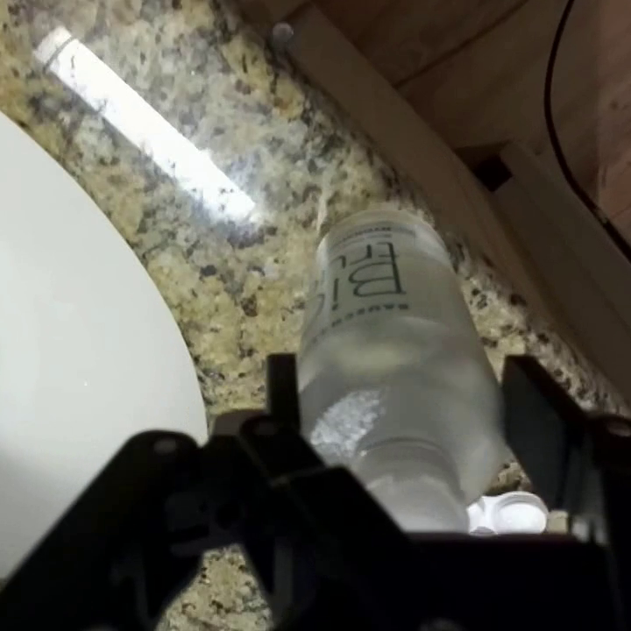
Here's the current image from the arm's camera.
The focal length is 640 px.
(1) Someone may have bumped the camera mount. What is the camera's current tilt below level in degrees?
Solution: Roughly 62 deg
